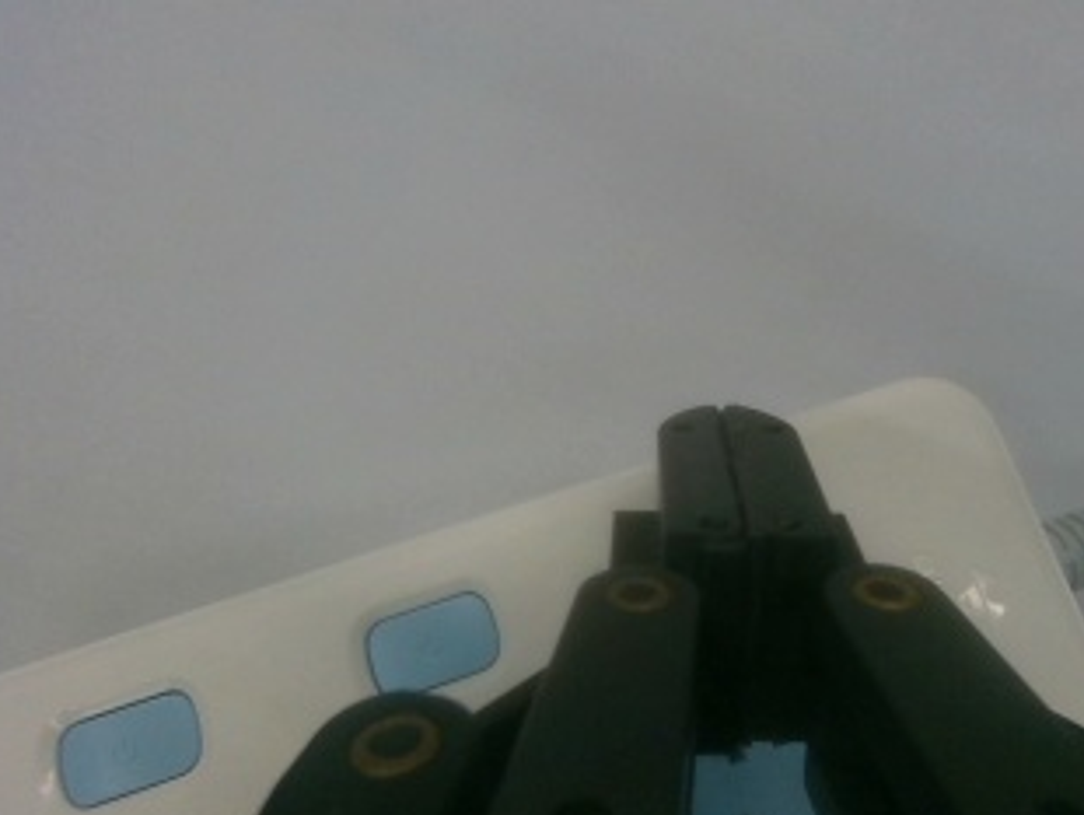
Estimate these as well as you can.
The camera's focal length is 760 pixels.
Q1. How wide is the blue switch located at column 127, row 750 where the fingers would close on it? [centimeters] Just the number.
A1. 1.1

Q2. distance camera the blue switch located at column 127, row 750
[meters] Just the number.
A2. 0.103

